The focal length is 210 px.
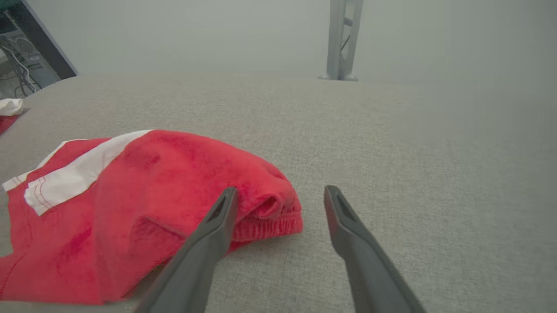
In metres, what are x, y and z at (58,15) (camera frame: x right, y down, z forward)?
(-0.733, -0.535, 0.664)

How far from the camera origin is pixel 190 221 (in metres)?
0.114

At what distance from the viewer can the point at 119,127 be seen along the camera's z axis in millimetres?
291

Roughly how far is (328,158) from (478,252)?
0.141 m

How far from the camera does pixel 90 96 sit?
15.01 inches

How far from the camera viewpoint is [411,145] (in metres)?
0.227

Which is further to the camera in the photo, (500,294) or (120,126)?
(120,126)

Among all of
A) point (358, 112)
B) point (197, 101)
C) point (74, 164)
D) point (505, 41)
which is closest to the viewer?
point (74, 164)

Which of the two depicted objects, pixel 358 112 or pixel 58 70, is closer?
pixel 358 112

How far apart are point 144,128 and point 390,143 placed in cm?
30.5

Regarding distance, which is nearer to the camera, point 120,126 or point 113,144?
point 113,144

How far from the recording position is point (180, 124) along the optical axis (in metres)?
0.282

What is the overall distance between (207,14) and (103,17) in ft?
1.207

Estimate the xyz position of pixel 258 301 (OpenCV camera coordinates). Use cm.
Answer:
(-1.3, 8.9, 14.9)

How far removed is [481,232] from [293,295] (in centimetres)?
15.7

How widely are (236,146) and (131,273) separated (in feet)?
0.507

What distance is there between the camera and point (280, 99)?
1.008 ft

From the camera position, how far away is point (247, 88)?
0.340 meters

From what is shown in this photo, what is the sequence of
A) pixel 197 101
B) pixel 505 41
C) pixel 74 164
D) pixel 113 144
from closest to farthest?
pixel 113 144
pixel 74 164
pixel 197 101
pixel 505 41

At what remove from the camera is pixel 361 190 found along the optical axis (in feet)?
0.636

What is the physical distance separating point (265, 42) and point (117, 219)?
612 mm

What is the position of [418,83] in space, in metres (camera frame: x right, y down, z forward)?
(0.387, -0.250, 0.574)

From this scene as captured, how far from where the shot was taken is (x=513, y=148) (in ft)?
0.721
